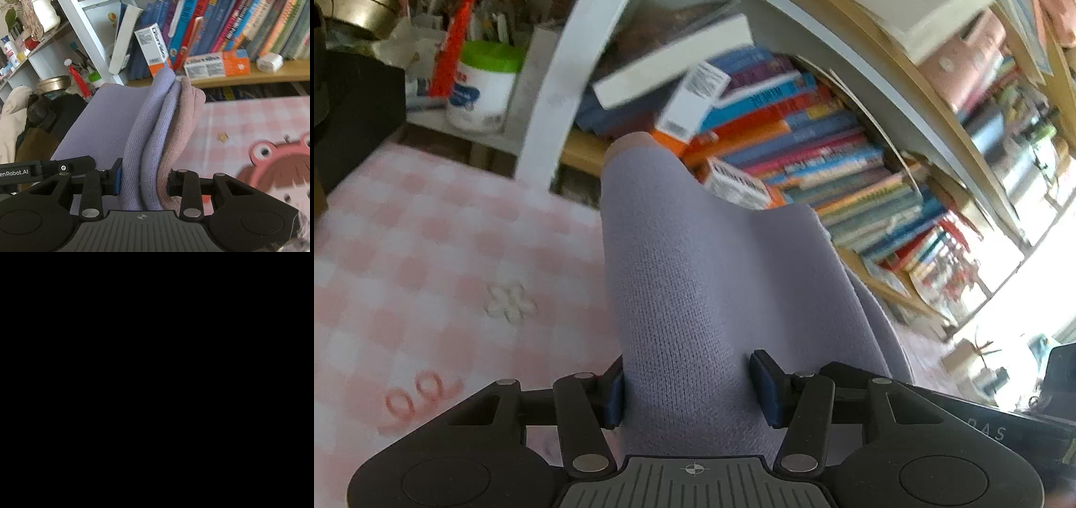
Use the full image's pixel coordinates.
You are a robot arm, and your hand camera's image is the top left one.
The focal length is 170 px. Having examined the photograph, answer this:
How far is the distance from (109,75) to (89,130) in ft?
0.831

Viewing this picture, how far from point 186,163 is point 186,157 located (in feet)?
0.037

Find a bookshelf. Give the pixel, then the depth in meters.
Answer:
(239, 36), 0.314 meters

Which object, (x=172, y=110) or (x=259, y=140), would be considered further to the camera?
(x=259, y=140)

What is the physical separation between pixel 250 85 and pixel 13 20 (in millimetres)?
1236

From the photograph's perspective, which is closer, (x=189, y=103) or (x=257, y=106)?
(x=189, y=103)

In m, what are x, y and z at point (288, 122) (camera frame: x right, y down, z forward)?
(0.233, -0.004, 0.234)

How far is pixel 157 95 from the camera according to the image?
0.135 m

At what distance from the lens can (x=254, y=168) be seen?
21.0cm

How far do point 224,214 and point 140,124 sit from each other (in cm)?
8.5

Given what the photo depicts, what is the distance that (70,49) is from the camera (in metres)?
0.726

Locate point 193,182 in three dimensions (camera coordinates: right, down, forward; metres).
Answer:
(0.020, 0.029, 0.083)

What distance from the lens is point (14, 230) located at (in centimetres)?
3.4

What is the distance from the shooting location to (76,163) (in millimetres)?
146

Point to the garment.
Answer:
(105, 120)

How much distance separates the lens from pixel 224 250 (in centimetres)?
3.8

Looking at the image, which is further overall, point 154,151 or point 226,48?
point 226,48

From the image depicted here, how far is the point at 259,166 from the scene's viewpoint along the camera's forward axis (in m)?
0.209

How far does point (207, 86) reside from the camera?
1.182 feet
